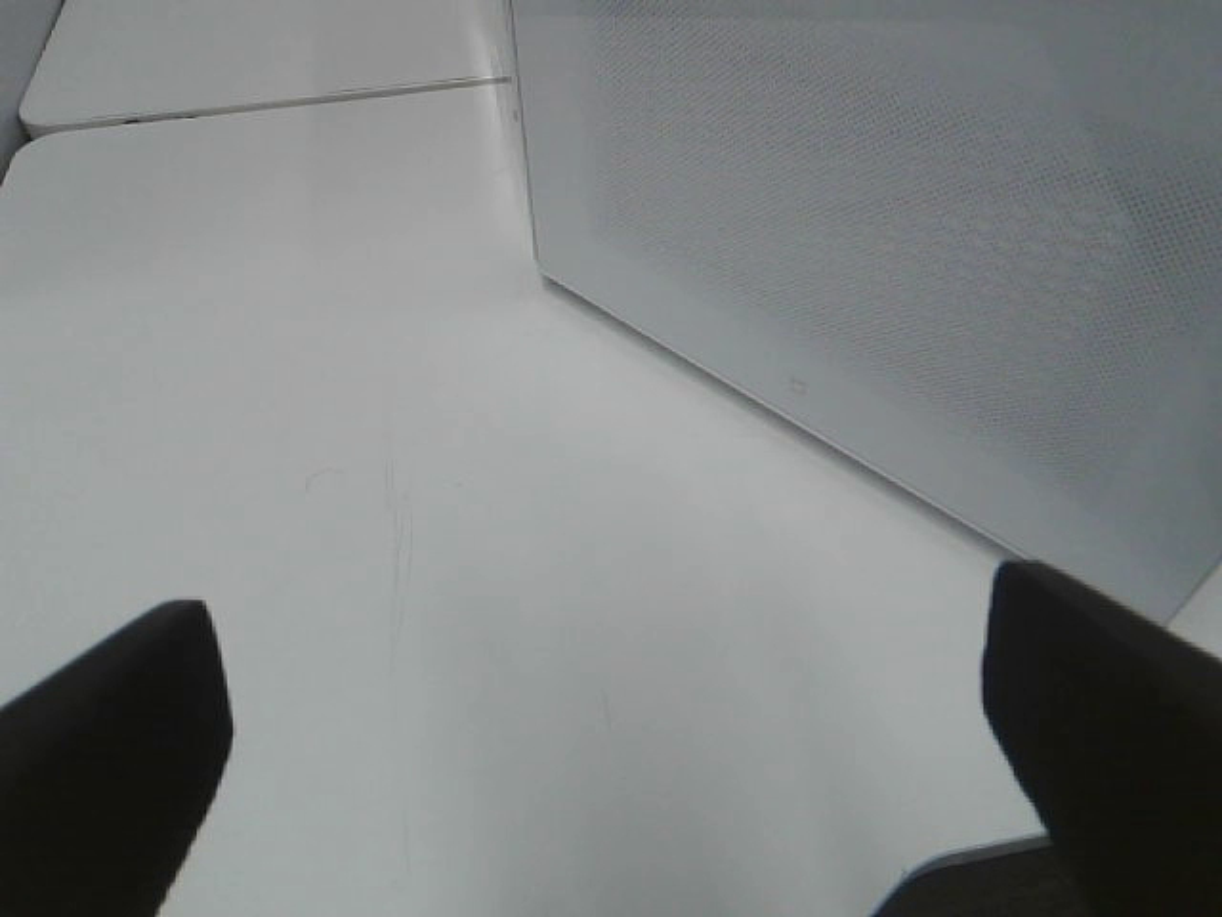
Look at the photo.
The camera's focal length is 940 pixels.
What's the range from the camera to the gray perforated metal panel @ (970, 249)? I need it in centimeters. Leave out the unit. 31.9
